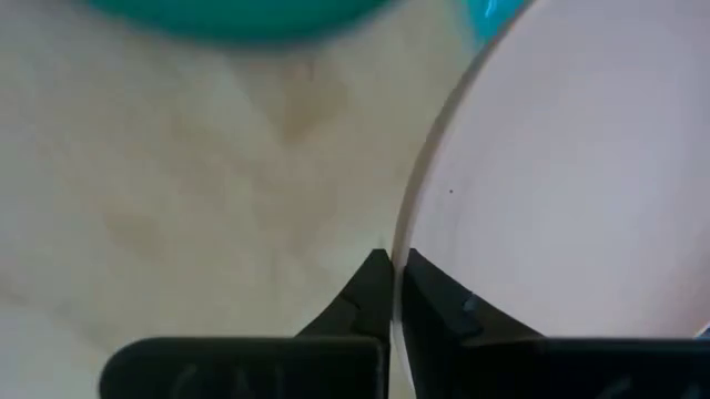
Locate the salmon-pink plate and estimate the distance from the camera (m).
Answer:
(577, 166), 0.127 m

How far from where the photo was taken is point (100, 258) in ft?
0.578

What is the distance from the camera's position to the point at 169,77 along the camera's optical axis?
0.169 metres

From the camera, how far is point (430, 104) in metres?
0.239

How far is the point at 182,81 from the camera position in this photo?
0.564 feet

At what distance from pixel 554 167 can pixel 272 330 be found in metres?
0.189

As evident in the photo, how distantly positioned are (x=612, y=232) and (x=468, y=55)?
0.151 m

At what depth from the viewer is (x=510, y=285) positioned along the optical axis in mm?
134

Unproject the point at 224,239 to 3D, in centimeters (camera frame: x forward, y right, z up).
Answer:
(20.2, -7.5, -2.1)

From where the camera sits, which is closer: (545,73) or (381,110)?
(545,73)

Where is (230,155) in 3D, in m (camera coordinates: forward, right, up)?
(0.191, -0.068, 0.025)

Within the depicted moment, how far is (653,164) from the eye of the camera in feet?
0.447

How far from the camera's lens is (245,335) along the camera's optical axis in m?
0.223

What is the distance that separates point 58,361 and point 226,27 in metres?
0.187

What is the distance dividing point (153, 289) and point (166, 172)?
0.212 feet

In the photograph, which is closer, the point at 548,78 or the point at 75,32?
the point at 548,78

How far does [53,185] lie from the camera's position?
16.0 cm

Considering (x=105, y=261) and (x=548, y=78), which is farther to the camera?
(x=105, y=261)
